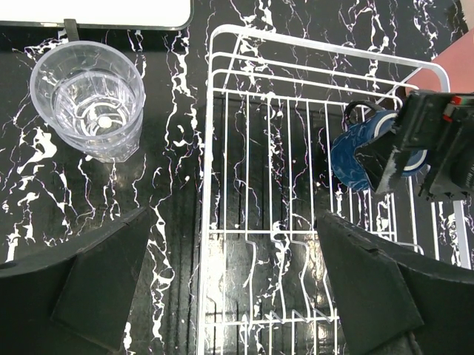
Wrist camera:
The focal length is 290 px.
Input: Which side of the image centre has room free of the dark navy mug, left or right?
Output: left
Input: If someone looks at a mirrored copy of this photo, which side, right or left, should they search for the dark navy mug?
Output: left
